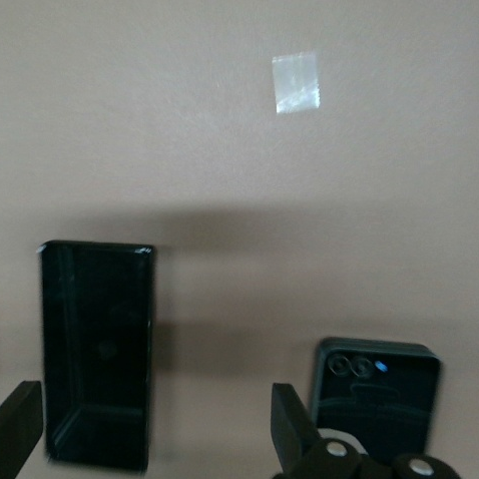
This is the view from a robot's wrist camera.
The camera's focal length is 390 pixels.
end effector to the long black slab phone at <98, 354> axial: 76 millimeters
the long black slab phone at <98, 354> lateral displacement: left by 42 millimeters
